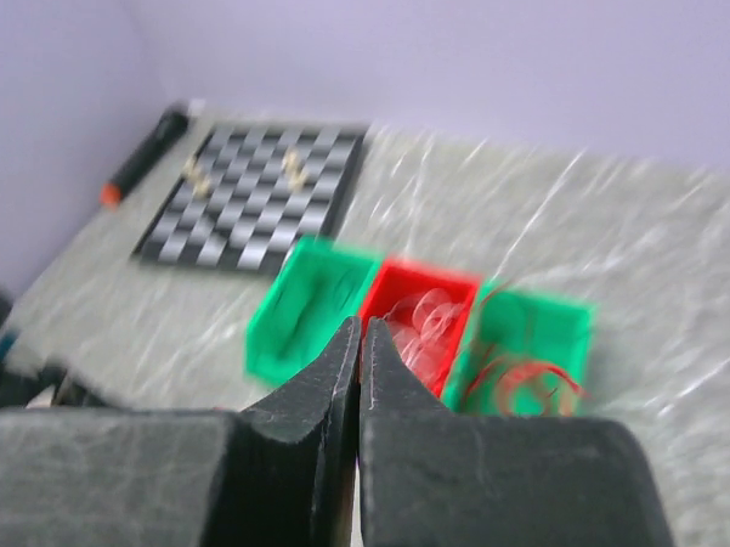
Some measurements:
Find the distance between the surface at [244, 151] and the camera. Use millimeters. 838 millimeters.
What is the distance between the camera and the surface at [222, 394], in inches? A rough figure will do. 24 inches.
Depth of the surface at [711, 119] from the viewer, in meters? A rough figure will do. 0.60 meters.
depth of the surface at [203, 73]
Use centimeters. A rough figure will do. 94 centimeters.
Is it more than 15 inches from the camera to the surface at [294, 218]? Yes.
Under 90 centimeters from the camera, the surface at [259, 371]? Yes.
